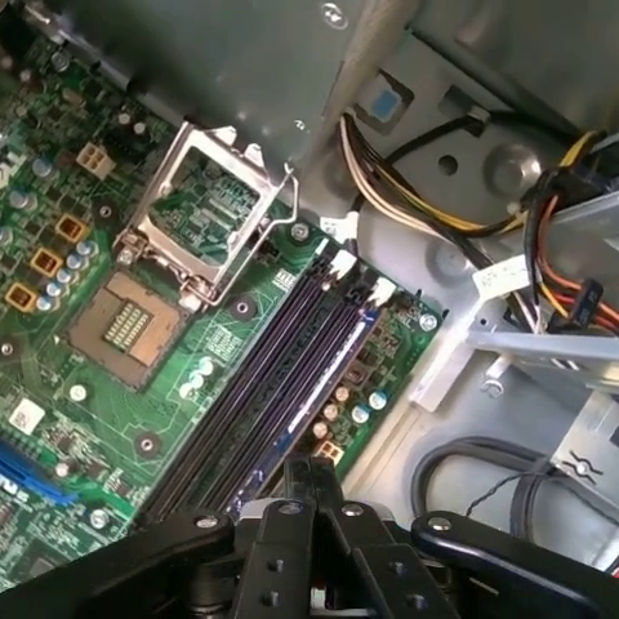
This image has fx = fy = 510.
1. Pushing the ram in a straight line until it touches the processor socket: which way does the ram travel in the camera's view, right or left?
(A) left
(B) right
(A) left
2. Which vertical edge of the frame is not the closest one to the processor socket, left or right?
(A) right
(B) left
(A) right
